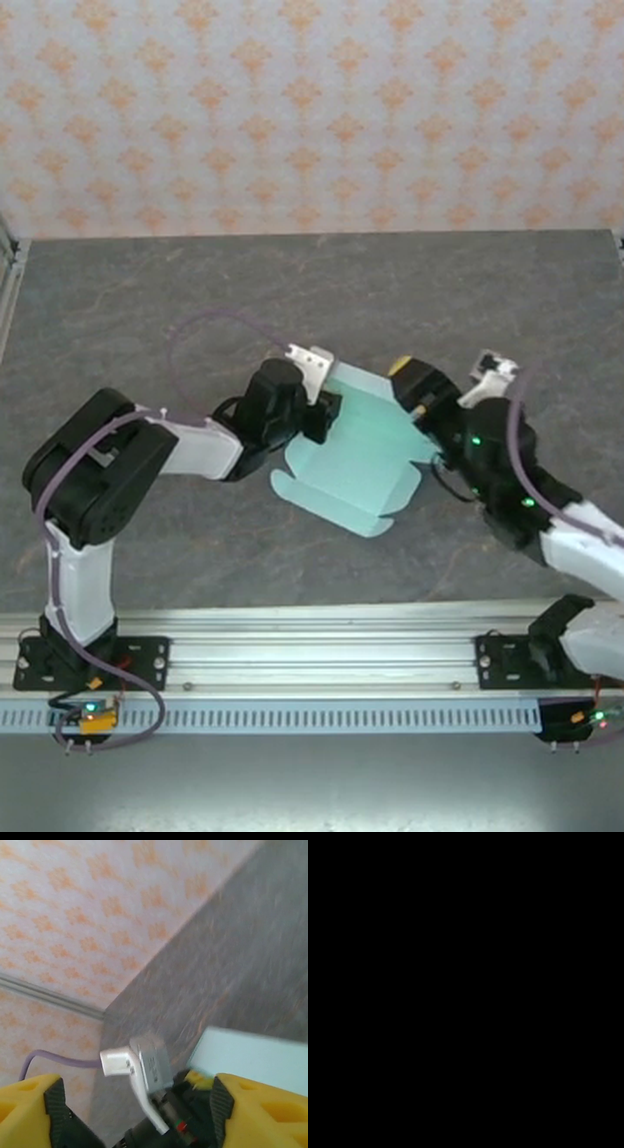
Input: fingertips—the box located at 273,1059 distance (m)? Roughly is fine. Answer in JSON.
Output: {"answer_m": 0.10}
